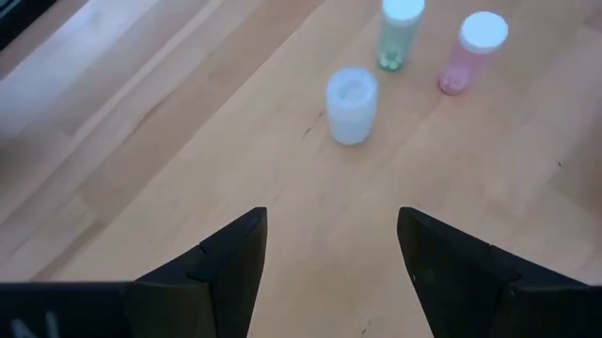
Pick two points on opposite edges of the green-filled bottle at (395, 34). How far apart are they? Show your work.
Actual size ≈ 2.4 cm
Opposite edges: (380, 33), (414, 36)
Size in the image = √((414 − 380)² + (36 − 33)²) = 34 px
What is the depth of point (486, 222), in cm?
21.5
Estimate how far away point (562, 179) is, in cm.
21.6
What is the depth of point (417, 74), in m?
0.252
